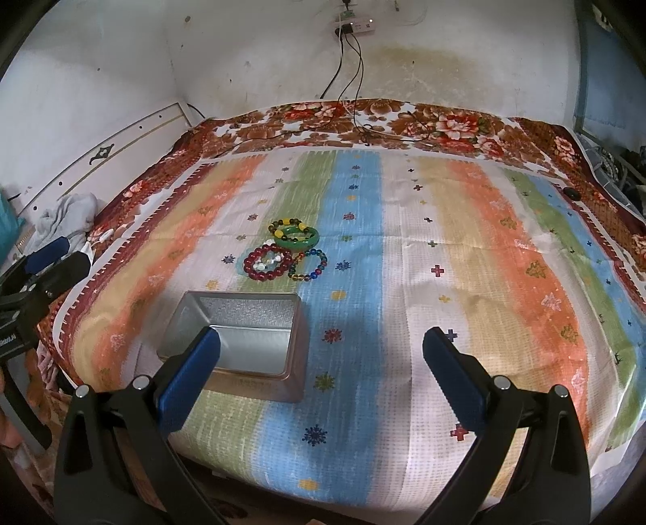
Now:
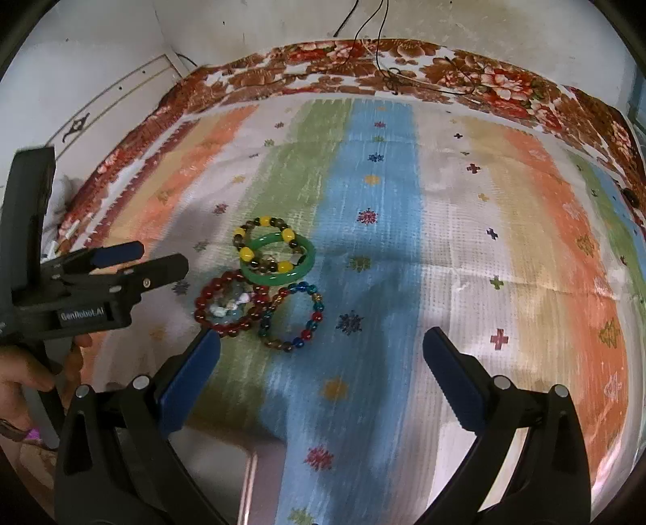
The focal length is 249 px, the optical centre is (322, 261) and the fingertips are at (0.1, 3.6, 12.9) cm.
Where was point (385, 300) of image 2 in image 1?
[363, 253]
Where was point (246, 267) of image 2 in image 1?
[278, 240]
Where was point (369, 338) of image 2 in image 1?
[355, 270]
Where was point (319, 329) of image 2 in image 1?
[325, 269]
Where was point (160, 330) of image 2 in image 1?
[213, 283]
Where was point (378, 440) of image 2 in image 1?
[368, 316]
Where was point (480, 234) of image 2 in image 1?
[420, 220]
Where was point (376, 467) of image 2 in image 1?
[370, 332]
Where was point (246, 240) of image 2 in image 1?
[276, 228]
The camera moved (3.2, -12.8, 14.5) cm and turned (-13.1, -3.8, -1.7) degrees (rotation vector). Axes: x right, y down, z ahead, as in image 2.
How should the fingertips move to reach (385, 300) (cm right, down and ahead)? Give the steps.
Match in image 1: (363, 253)
Lens distortion: small
Corrected for the turn = (363, 253) rotated by (13.1, 3.8, 1.7) degrees = (383, 196)
Disparity in y = 196 − 300 = -104 px
Pixels from centre = 196 − 261 = -65 px
Depth = (focal length × move down − pixels from centre × move ahead) ÷ disparity = (249 × (-12.8) − (-65) × 14.5) ÷ (-104) = (-3187.2 − (-942.5)) ÷ (-104) = -2244.7 ÷ (-104) = 21.6 cm
Right of the camera ≈ 5.6 cm
Down from the camera ≈ 3.5 cm
From the fingertips = (right, down, depth) − fingertips = (5.6, 3.5, 21.6) − (0.1, 3.6, 12.9) = (5.5, -0.1, 8.7) cm
Between the fingers? no
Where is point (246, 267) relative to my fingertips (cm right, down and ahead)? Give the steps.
Match in image 1: (278, 240)
Lens distortion: small
Corrected for the turn = (278, 240) rotated by (13.1, 3.8, 1.7) degrees = (295, 180)
Disparity in y = 180 − 267 = -87 px
Pixels from centre = 180 − 261 = -81 px
Depth = (focal length × move down − pixels from centre × move ahead) ÷ disparity = (249 × (-12.8) − (-81) × 14.5) ÷ (-87) = (-3187.2 − (-1174.5)) ÷ (-87) = -2012.7 ÷ (-87) = 23.1 cm
Right of the camera ≈ -7.4 cm
Down from the camera ≈ 0.6 cm
From the fingertips = (right, down, depth) − fingertips = (-7.4, 0.6, 23.1) − (0.1, 3.6, 12.9) = (-7.5, -3.0, 10.2) cm
Between the fingers? no
